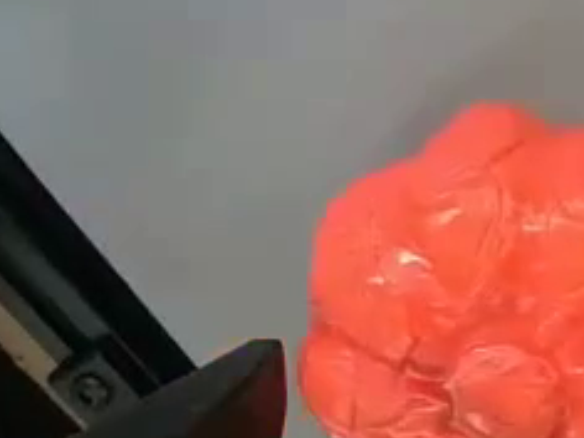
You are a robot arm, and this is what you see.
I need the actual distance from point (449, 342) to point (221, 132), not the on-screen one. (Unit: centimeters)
7.2

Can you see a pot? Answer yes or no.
no

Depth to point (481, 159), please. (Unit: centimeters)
11.6

